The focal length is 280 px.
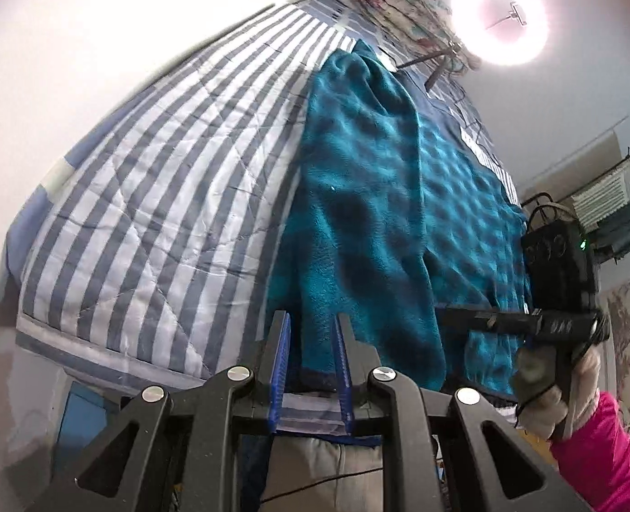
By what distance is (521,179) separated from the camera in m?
2.093

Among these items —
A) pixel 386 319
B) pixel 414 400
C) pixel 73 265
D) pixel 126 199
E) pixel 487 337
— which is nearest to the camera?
pixel 414 400

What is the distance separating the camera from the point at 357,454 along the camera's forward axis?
39.8cm

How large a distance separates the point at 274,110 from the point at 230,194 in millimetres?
132

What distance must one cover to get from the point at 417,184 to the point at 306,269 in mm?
186

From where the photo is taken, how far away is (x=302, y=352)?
0.183 meters

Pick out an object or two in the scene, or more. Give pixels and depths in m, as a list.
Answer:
- blue-and-white striped quilt [163,199]: 0.187 m
- teal-and-dark checked fleece garment [399,217]: 0.272 m

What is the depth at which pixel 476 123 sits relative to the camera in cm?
103.9

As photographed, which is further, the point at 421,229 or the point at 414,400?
the point at 421,229

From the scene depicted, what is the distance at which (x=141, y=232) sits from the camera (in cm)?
17.0

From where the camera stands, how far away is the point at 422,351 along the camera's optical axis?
22.1 centimetres

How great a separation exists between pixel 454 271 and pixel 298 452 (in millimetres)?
363

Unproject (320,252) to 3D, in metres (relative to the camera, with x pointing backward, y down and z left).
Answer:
(-0.215, -0.002, -0.004)

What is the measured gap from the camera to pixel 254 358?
8.9cm

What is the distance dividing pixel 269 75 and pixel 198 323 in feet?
1.031

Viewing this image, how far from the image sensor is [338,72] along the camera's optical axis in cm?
33.1

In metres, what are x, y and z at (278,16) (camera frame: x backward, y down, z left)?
(-0.420, -0.499, 0.071)
